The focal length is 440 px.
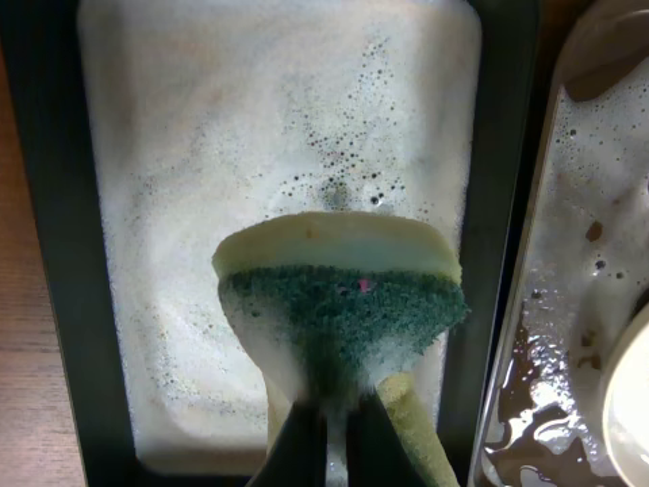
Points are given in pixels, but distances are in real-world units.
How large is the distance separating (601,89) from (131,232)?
231mm

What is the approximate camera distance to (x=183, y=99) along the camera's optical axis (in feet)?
0.650

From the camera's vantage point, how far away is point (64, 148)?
188 millimetres

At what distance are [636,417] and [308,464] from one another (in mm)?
275

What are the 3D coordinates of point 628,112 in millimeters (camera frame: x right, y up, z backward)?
(142, 61, -198)

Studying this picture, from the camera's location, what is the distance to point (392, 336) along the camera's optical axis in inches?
3.57

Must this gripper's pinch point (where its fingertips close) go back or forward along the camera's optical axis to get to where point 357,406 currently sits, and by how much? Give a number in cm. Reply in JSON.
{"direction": "back", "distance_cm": 1.7}

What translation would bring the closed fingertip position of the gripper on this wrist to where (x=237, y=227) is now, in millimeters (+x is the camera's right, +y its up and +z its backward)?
(-45, 42, -121)

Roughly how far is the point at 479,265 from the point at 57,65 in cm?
20.2

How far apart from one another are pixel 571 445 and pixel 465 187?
17.6cm

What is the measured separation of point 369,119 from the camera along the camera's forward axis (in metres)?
0.200

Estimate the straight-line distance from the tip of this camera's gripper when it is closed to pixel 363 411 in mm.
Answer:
20

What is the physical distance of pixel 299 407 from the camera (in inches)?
3.10

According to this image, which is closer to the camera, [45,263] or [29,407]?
[45,263]

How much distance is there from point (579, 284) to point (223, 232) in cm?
18.5

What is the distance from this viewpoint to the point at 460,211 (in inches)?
8.34

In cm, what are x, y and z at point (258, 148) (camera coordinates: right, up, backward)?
(-3.0, 4.4, -20.4)

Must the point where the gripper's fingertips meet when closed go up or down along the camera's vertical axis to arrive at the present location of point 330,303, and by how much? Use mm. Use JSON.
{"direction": "up", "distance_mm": 22}

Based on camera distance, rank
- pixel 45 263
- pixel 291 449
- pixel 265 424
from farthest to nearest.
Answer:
pixel 265 424 → pixel 45 263 → pixel 291 449

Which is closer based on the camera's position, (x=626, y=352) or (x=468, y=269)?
(x=468, y=269)

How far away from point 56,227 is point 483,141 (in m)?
0.188

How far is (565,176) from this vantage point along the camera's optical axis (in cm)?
20.7

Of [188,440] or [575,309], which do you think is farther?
[188,440]

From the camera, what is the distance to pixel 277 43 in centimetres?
19.1

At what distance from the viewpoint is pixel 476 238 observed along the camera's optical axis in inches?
8.13

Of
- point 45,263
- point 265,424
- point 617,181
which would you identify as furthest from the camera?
point 265,424

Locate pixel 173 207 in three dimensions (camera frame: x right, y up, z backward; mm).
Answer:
(-72, 17, -213)
